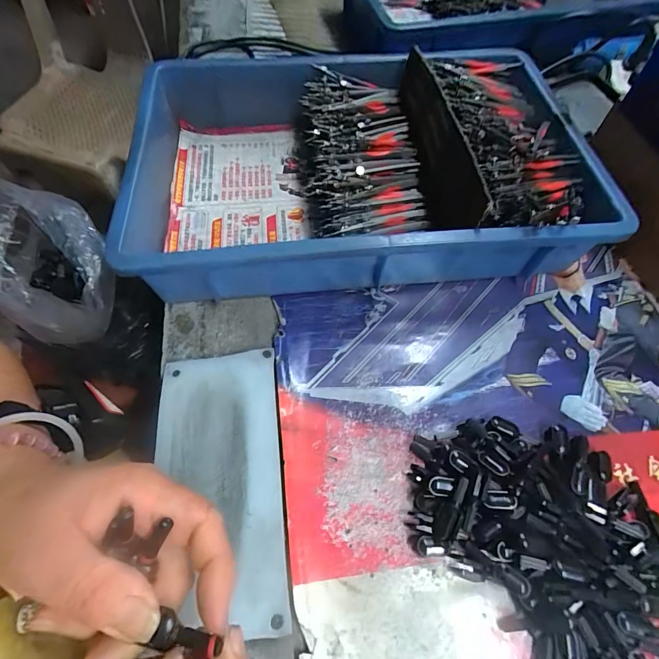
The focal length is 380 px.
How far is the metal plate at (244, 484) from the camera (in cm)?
28.3
